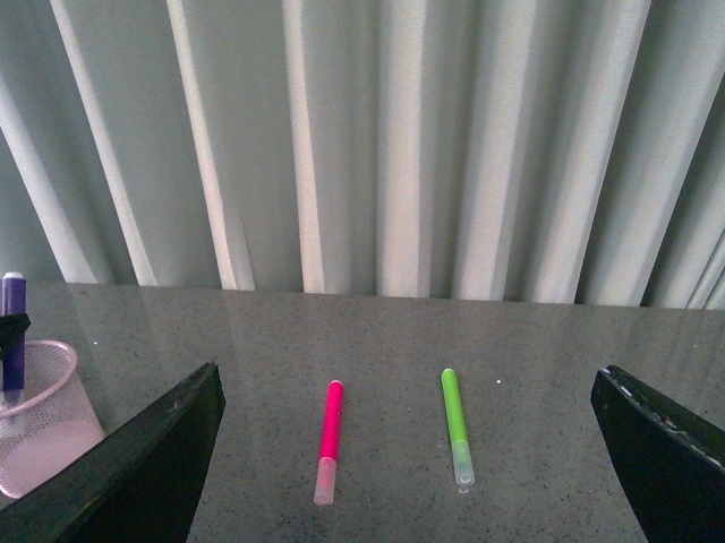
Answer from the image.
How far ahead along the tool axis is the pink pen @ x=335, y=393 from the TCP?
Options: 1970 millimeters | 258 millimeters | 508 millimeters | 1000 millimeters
258 millimeters
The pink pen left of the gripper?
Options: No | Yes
Yes
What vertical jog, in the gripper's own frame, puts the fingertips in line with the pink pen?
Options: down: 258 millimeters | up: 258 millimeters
down: 258 millimeters
